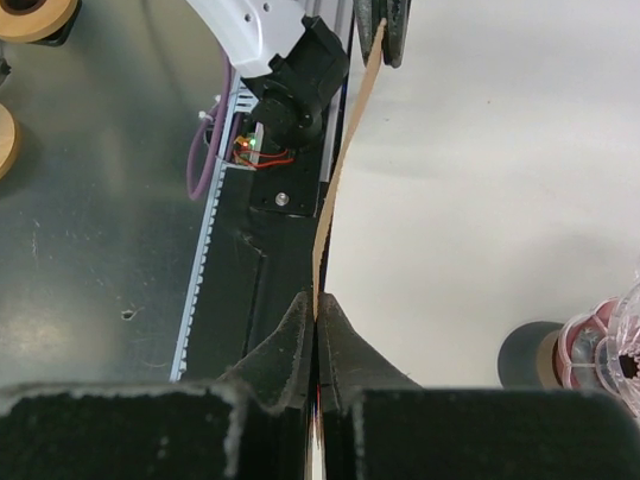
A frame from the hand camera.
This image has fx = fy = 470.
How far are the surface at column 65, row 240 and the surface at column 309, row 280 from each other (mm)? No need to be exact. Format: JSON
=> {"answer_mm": 272}
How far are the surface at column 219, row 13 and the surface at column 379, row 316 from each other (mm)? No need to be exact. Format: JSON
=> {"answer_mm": 307}
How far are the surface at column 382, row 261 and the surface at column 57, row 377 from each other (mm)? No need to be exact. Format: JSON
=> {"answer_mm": 350}
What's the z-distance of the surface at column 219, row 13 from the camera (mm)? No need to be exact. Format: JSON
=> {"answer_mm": 361}
